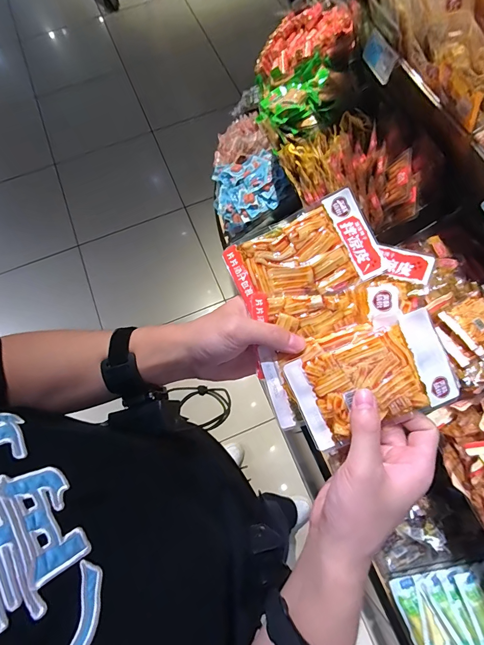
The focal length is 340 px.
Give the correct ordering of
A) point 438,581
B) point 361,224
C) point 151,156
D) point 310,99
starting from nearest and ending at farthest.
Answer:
point 361,224, point 438,581, point 310,99, point 151,156

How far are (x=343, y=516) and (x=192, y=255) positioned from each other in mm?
1768

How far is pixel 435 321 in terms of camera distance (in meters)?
0.588

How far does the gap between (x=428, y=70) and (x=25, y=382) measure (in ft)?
2.218

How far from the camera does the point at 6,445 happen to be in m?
0.230

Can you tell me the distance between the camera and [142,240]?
1846 millimetres

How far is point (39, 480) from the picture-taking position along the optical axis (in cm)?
22.7

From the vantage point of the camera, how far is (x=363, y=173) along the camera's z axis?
65.5 centimetres

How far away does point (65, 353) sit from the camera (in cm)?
32.3

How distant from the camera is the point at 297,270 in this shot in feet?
0.957

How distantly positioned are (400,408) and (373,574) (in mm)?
819

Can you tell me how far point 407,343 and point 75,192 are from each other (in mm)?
2240

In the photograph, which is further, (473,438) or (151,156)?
(151,156)

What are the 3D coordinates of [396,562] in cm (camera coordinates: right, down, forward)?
(34.5, 53.5, 75.1)

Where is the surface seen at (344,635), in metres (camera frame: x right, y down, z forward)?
(0.072, 0.220, 0.237)

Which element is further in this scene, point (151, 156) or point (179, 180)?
point (179, 180)

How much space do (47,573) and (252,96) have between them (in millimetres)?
1283

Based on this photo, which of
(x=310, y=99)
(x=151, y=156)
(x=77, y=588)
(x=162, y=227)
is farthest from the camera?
(x=151, y=156)

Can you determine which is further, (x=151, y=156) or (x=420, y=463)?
(x=151, y=156)

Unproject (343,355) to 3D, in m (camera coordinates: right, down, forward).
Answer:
(0.083, 0.027, 0.274)

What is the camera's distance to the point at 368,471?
0.239 m

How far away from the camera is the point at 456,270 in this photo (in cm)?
60.8

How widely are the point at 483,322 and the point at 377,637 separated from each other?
133.9 cm
